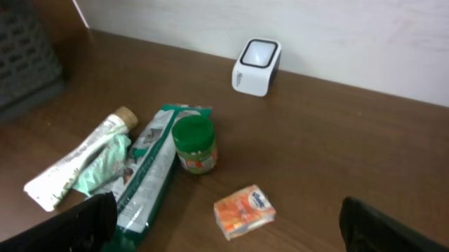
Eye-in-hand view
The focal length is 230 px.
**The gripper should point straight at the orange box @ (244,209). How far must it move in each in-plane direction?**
Shift 3cm to the right and 17cm down.

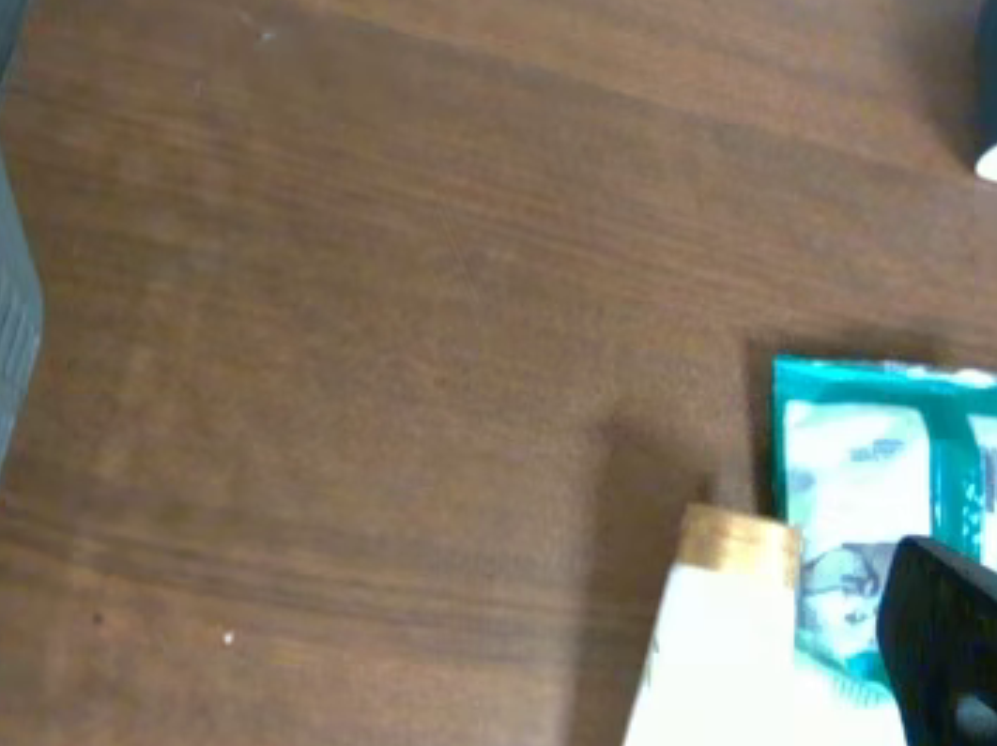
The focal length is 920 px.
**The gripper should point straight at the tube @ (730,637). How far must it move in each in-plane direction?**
Shift 12cm to the right and 22cm down.

